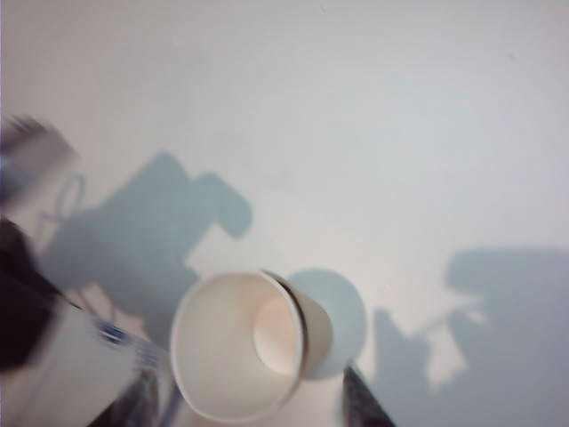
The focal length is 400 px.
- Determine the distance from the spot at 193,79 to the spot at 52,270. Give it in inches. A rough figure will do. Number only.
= 9
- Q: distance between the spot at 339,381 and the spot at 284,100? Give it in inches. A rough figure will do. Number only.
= 9
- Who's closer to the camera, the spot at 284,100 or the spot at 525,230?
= spot at 525,230
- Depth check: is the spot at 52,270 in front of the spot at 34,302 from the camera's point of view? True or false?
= False
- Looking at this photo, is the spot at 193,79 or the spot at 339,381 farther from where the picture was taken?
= spot at 193,79
